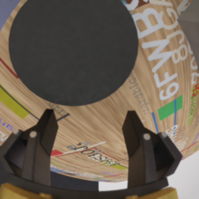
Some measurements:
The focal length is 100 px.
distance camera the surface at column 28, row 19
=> Roughly 40 mm
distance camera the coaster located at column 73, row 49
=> Roughly 58 mm
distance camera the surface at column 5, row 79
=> Roughly 68 mm
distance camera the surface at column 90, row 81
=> Roughly 74 mm
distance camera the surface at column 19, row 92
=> Roughly 79 mm
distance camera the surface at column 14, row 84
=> Roughly 73 mm
